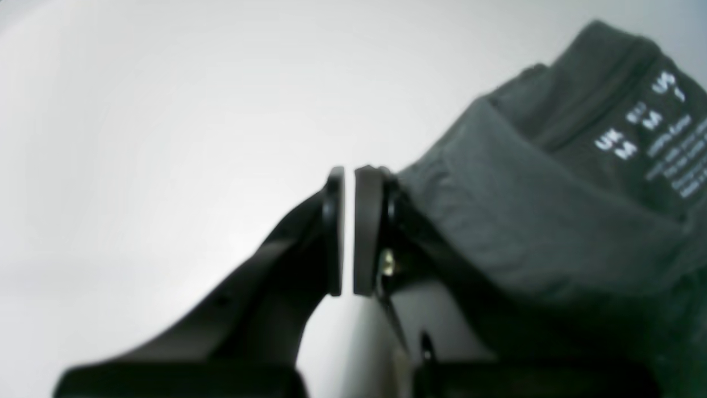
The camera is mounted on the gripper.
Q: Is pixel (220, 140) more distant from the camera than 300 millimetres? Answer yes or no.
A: no
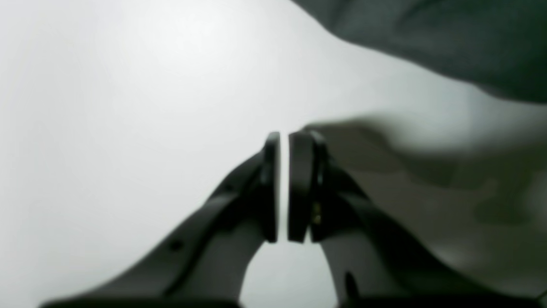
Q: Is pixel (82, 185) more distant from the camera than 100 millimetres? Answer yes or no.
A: yes
